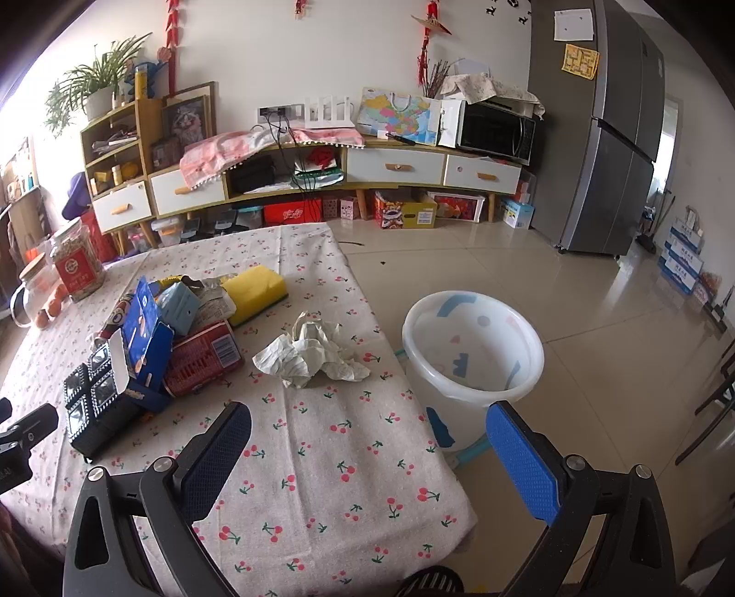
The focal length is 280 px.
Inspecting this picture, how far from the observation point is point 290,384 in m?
0.260

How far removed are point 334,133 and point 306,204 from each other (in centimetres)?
37.1

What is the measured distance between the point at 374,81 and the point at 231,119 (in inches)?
29.75

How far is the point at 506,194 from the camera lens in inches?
53.87

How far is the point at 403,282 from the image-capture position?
97.5 cm

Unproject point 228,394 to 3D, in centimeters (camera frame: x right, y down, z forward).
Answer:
(-13.8, 7.0, 24.8)

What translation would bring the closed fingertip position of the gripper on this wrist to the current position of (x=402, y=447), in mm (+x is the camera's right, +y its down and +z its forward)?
(27, 69, 96)

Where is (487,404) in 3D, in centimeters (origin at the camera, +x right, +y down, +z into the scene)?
(12.5, 8.6, 27.5)

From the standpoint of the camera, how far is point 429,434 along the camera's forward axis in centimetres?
23.4

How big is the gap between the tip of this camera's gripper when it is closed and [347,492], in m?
0.111

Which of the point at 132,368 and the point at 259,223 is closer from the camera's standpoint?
the point at 132,368

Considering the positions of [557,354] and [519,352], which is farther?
[557,354]

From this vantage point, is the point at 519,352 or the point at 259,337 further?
the point at 519,352

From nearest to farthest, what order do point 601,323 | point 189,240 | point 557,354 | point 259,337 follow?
point 259,337
point 557,354
point 601,323
point 189,240

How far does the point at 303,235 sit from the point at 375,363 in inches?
12.48

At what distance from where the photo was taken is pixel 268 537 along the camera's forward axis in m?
0.153

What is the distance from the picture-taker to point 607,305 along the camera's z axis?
981 mm

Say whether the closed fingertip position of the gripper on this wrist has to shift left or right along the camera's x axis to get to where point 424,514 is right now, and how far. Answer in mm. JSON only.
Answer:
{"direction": "right", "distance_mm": 41}

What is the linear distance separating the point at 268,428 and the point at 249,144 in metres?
1.217

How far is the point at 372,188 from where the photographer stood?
1267mm

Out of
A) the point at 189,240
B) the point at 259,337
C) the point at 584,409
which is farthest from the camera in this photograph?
the point at 189,240

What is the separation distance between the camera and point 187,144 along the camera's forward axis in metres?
1.018

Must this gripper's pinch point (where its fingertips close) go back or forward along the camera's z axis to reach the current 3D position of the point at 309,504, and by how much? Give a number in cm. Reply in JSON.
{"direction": "forward", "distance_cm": 4.9}

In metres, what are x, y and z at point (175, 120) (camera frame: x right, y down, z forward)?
(-0.986, -1.036, 0.900)

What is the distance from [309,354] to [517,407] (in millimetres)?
593

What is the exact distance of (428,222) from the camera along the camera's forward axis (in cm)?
131.3

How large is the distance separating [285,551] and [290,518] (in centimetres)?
2.8
